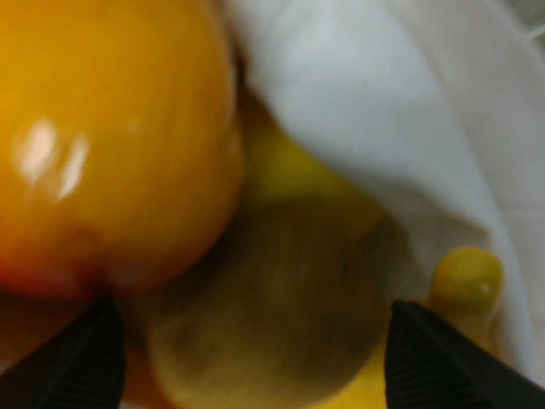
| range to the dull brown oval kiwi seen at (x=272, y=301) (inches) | 4.8 |
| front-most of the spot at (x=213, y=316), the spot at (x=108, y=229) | spot at (x=108, y=229) |
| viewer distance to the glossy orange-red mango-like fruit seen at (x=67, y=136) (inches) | 3.3 |
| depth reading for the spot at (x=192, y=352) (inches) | 4.7 |
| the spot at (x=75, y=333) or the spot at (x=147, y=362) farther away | spot at (x=147, y=362) |
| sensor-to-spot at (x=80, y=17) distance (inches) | 3.3 |
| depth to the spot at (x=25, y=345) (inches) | 4.0 |
